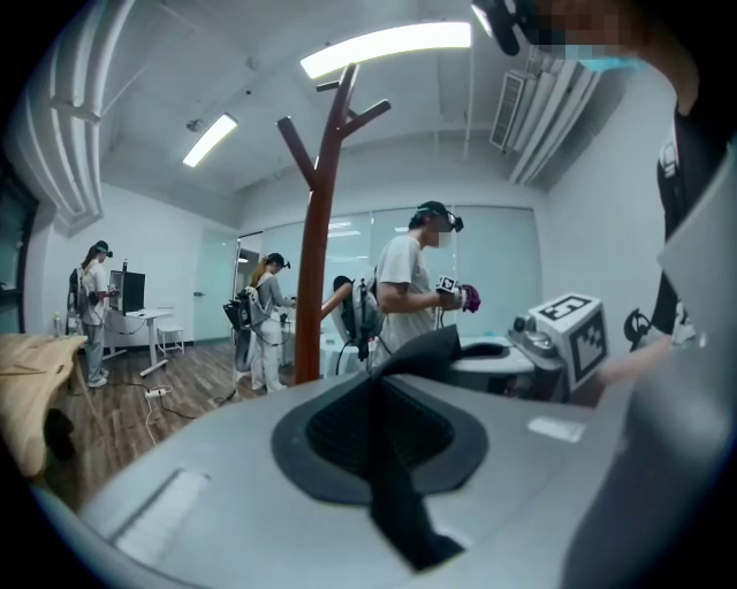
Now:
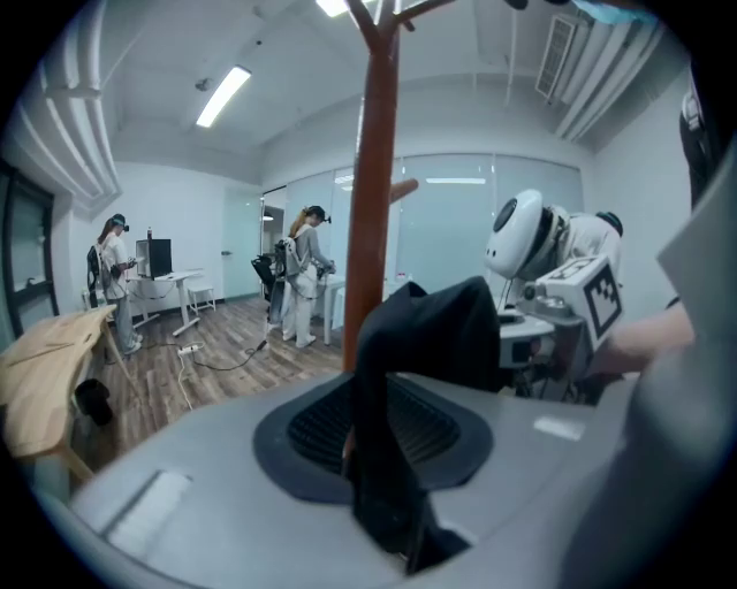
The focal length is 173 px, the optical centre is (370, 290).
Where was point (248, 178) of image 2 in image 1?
[226, 221]
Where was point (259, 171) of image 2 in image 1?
[238, 215]
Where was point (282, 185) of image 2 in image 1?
[259, 231]
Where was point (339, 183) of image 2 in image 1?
hidden
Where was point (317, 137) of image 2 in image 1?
[294, 188]
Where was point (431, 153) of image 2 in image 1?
[396, 207]
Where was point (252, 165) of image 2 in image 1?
[232, 208]
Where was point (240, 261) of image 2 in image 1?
[211, 304]
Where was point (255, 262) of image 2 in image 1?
[226, 307]
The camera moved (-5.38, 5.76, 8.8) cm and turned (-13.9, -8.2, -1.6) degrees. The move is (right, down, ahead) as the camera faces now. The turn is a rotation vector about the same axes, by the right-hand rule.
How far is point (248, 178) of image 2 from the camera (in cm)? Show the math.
Match in image 1: (226, 221)
Lens distortion: too large to triangulate
Depth ≈ 295.1 cm
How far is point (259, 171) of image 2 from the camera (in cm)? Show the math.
Match in image 1: (238, 215)
Lens distortion: too large to triangulate
Depth ≈ 312.6 cm
